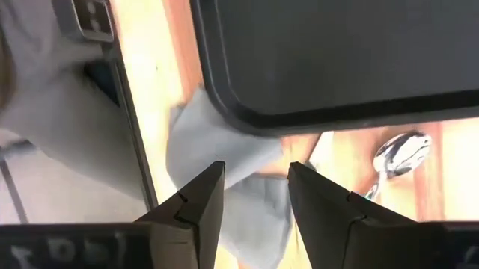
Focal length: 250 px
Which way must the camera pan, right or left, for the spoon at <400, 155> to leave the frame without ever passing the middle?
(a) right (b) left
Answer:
b
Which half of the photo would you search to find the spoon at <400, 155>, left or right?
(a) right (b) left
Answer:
a
